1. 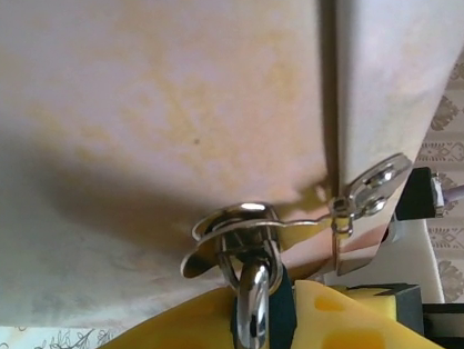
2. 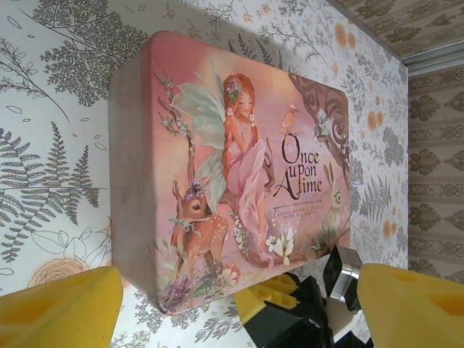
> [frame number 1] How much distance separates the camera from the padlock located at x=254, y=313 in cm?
7 centimetres
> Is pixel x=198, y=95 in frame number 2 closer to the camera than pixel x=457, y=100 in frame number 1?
yes
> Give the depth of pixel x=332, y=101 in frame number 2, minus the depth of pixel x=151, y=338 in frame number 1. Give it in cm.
23 centimetres
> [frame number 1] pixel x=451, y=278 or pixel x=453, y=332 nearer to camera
pixel x=453, y=332
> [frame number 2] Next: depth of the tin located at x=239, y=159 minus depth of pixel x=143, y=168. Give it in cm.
3 centimetres
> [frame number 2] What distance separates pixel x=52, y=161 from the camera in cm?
21 centimetres
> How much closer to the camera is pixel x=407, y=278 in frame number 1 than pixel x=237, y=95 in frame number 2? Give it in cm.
3 centimetres
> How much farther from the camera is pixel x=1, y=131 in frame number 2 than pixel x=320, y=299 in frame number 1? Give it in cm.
10 centimetres
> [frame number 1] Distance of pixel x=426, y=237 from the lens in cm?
19 centimetres
